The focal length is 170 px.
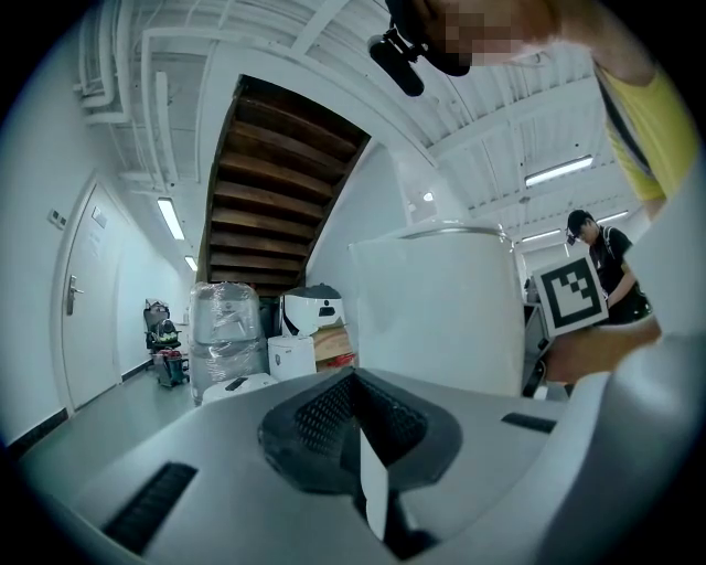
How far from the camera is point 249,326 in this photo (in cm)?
114.1

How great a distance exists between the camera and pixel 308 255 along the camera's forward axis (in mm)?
2258

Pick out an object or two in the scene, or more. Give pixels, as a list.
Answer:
- kettle (441,310)

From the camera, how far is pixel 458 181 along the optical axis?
210.1cm

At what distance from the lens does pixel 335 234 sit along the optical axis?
199.9cm

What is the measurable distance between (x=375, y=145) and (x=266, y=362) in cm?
233.3

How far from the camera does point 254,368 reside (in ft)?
3.415

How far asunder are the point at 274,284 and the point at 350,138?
2.119 metres

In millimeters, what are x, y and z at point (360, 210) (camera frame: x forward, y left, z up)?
(1669, -73, 777)

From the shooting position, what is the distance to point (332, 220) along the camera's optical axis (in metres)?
2.075

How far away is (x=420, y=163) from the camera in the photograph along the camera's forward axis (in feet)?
5.232

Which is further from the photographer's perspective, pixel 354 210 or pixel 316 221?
pixel 316 221

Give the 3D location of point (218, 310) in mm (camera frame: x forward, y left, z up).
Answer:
(992, 959, -193)

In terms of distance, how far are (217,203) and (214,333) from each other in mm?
1293

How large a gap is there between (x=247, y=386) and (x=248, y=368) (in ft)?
1.053

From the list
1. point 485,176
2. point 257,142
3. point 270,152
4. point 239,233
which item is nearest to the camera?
point 257,142

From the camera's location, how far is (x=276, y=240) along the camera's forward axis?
1.975 meters

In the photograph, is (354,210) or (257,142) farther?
(354,210)
